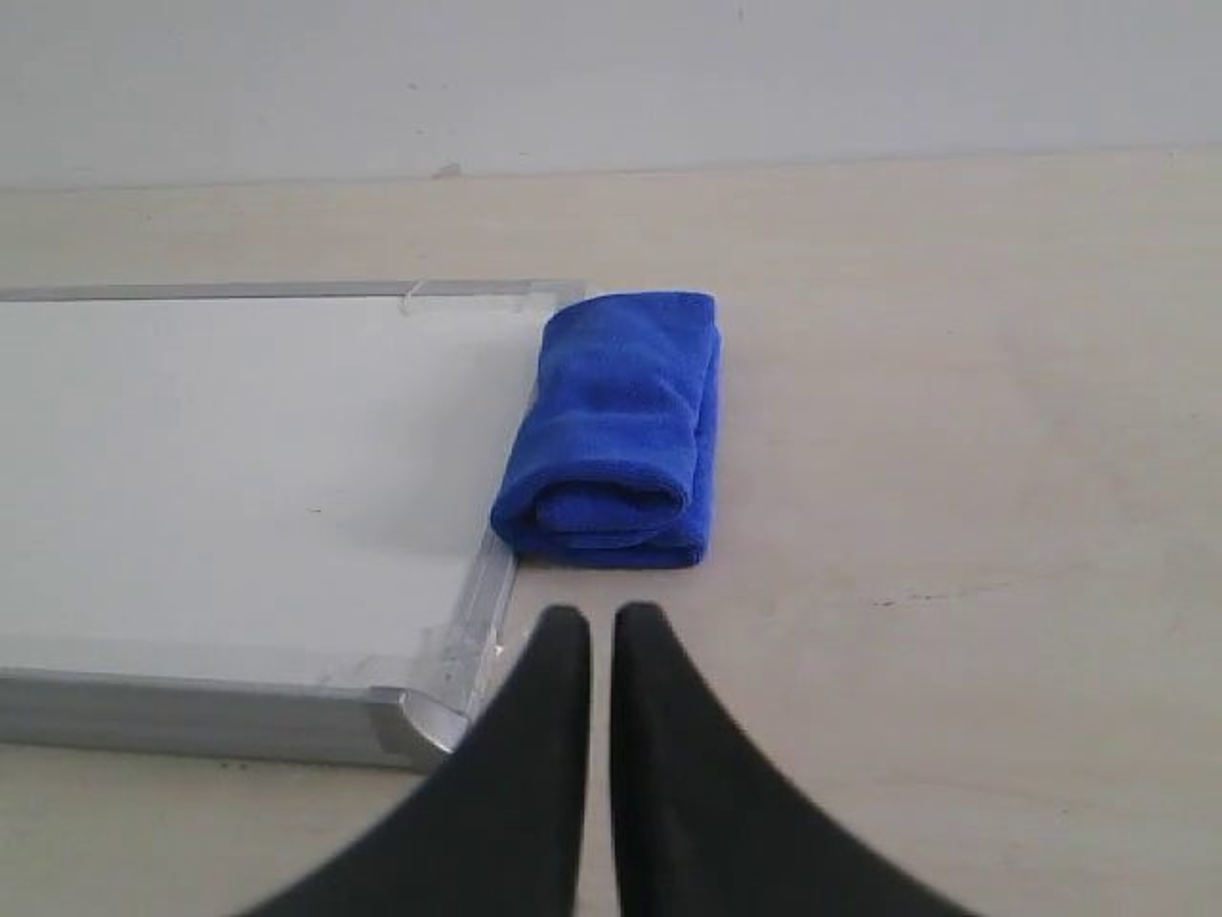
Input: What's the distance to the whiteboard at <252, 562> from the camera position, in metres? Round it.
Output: The depth is 0.38 m.
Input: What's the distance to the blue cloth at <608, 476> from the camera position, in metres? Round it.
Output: The depth is 0.33 m.
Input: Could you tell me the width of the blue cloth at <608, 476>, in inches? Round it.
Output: Close to 3 in.
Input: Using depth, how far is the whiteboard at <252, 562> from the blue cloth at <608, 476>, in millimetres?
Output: It's about 152 mm.
